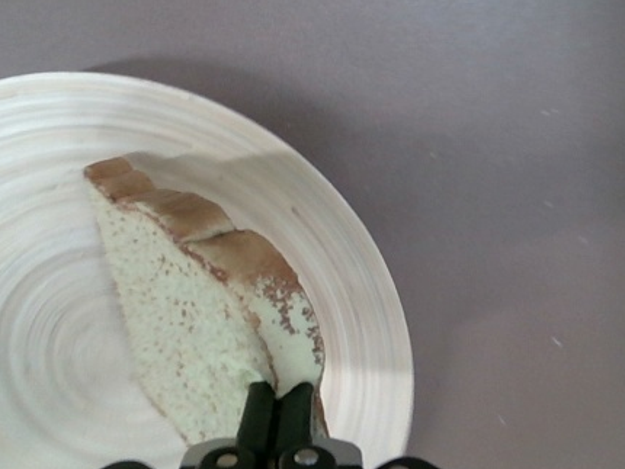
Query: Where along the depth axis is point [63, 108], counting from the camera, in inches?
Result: 9.0 in.
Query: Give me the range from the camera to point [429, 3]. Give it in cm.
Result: 25.9 cm.
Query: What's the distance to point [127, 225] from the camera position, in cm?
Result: 18.2 cm.
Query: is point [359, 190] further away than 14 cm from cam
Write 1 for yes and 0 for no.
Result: 1
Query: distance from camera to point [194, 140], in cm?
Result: 23.8 cm.
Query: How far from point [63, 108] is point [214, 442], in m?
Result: 0.163 m.
